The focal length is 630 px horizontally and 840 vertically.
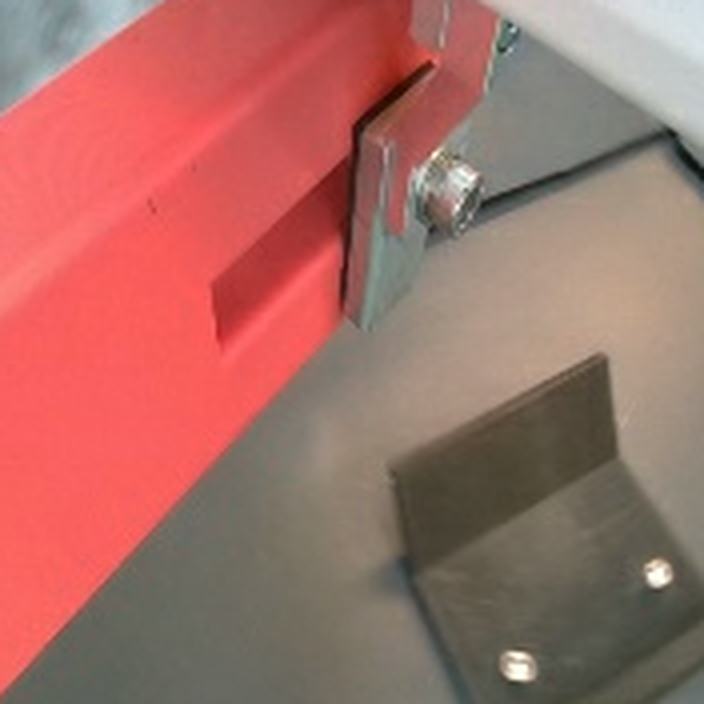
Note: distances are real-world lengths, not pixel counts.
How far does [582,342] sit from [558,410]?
0.075 meters

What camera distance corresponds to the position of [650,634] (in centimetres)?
28.0

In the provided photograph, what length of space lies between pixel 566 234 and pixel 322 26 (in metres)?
0.338

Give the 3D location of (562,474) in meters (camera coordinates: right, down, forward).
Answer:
(0.100, 0.044, 0.312)

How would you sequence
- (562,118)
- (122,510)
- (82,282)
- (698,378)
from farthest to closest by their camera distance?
(562,118)
(698,378)
(122,510)
(82,282)

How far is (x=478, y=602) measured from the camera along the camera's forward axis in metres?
0.281

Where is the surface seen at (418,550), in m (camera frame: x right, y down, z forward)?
(0.029, 0.067, 0.284)

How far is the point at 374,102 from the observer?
0.125 meters

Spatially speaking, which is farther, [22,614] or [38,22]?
[38,22]

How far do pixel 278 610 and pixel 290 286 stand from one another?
178mm

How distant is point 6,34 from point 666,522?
14.83 inches

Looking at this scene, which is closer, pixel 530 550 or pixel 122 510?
pixel 122 510

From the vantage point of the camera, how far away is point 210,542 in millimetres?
291

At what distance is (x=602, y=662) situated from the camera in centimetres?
27.2

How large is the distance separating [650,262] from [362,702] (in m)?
0.276

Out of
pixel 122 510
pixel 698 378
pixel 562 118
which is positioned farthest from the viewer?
pixel 562 118

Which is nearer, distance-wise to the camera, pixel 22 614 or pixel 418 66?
pixel 22 614

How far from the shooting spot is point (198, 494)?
11.93 inches

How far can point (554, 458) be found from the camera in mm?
309

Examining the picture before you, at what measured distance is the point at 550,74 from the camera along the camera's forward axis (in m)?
0.431

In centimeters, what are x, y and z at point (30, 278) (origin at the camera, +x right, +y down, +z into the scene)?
(-4.3, -0.8, 8.1)

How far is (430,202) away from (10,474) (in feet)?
0.277

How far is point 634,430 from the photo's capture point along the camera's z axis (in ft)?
1.123
